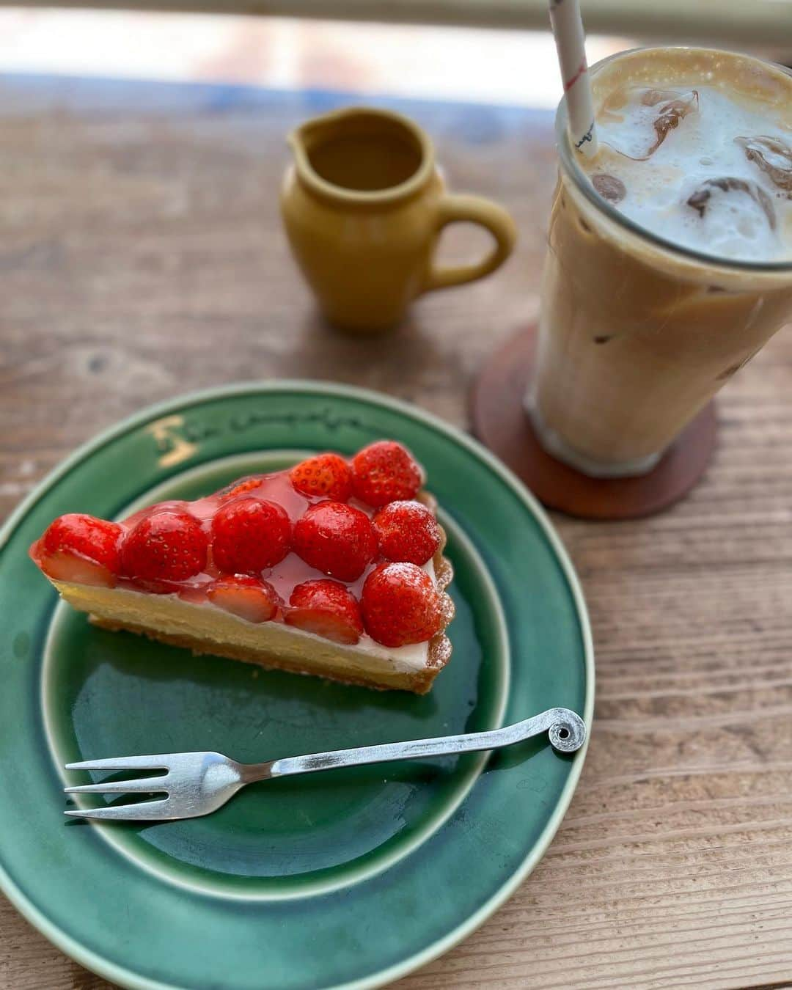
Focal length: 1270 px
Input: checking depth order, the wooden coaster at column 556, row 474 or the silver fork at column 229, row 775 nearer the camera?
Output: silver fork
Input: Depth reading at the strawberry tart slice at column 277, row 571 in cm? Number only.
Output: 36.8
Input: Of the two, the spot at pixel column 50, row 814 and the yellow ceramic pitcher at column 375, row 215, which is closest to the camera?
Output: spot at pixel column 50, row 814
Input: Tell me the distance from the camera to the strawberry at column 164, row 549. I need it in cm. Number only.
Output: 36.0
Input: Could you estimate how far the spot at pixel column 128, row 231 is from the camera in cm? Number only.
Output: 48.5
